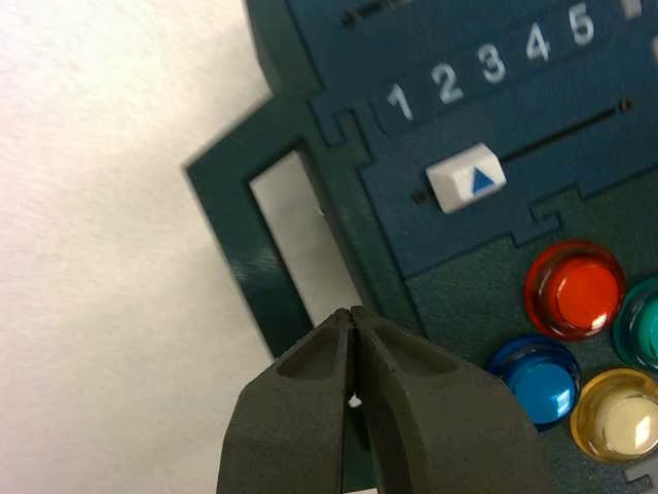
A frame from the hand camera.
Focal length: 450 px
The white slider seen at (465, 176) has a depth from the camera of 12.9cm.
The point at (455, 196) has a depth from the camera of 13.1cm.
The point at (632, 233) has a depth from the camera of 14.4cm.
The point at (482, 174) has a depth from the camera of 13.0cm.
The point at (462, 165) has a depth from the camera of 13.1cm.
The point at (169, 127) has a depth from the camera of 21.7cm.
